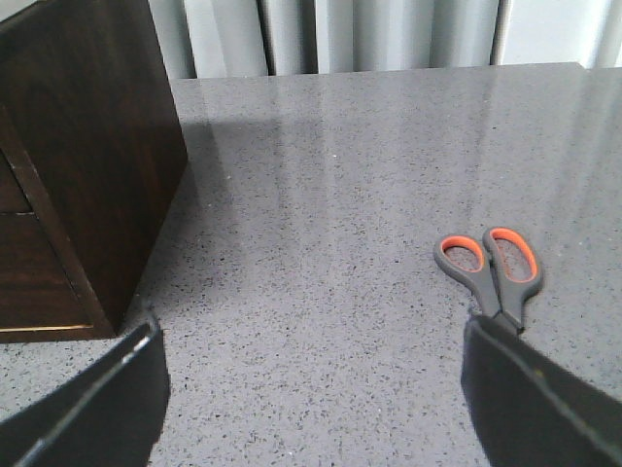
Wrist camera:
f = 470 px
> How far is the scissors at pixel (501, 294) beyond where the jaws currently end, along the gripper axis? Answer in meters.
Around 0.202 meters.
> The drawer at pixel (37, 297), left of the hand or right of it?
Left.
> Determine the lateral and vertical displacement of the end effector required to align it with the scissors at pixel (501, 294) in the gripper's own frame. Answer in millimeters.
Right: 136 millimeters and down: 97 millimeters.
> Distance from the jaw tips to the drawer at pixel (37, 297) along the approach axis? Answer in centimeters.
Around 18.2 centimeters.
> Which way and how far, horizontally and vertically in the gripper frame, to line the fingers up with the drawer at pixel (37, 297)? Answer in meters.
Left: 0.180 meters and down: 0.085 meters.
